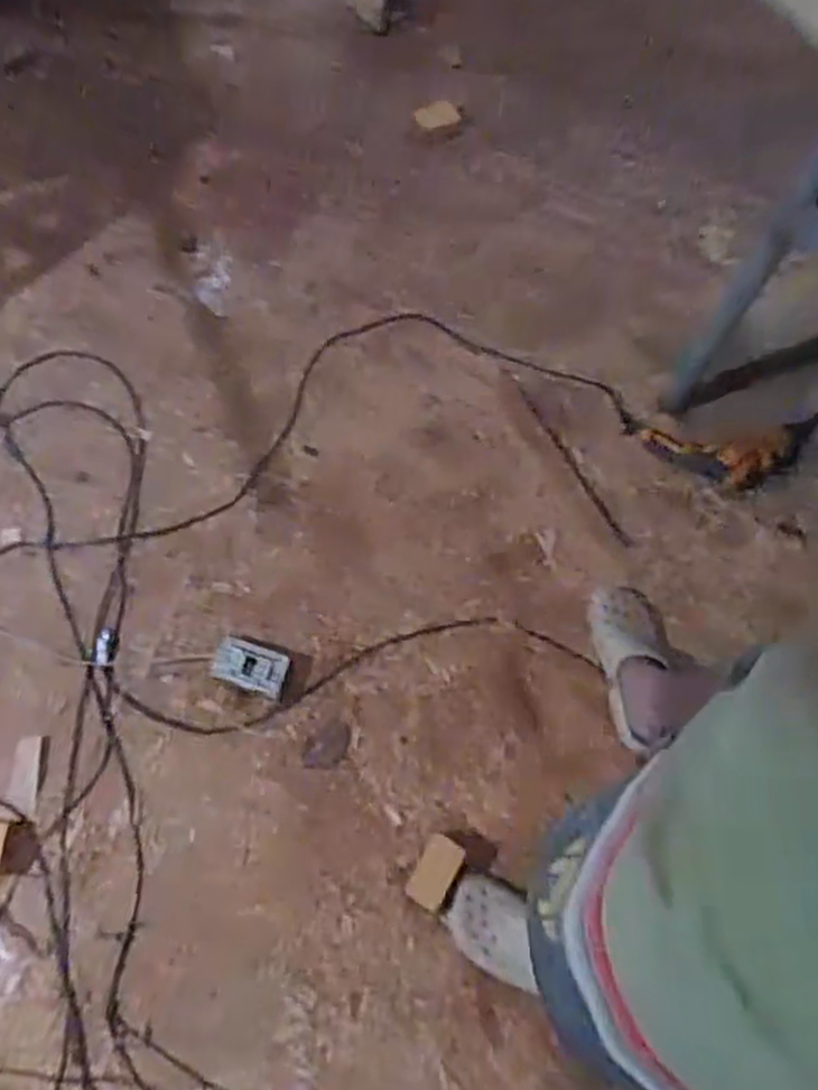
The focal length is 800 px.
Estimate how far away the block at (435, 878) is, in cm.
123.7
